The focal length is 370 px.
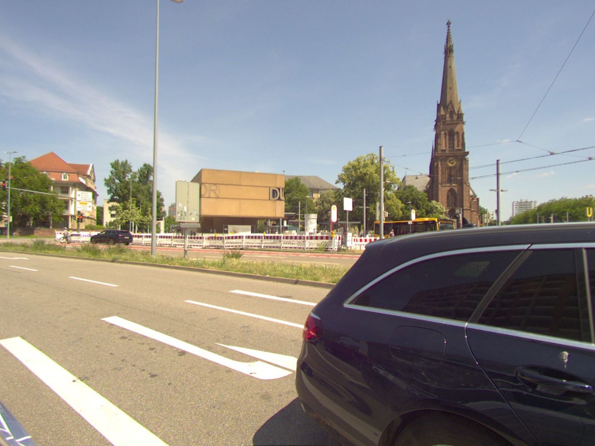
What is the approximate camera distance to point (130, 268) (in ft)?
45.2

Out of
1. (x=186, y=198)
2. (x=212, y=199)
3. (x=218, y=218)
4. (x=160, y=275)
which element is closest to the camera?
(x=160, y=275)

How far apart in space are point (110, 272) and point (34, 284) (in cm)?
266

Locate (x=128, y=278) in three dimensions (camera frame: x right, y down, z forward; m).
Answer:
(-5.15, 1.61, 11.02)

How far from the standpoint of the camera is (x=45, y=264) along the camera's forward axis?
15.8 metres

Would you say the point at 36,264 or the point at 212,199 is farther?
the point at 212,199

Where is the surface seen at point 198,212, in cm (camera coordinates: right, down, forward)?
(-427, -44, 1565)

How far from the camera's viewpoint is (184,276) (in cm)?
1131

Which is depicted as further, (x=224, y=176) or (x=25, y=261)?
(x=224, y=176)

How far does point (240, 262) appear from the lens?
14.1 metres

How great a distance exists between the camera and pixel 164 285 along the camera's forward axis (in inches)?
373

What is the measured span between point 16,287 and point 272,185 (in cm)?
3203

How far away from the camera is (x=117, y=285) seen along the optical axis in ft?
30.9

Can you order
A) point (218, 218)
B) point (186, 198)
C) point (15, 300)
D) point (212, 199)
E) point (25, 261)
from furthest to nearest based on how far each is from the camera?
point (218, 218)
point (212, 199)
point (25, 261)
point (186, 198)
point (15, 300)

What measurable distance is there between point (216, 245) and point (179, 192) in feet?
55.4

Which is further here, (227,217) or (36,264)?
(227,217)

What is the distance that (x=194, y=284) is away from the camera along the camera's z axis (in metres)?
9.61

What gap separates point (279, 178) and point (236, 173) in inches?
192

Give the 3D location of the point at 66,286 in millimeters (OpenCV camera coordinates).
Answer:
(-5957, 1580, 9327)

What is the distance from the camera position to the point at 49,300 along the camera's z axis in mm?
7493

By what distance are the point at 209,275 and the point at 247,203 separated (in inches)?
1115

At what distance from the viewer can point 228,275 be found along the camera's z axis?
11.0 meters

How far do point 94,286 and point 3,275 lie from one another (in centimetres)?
513
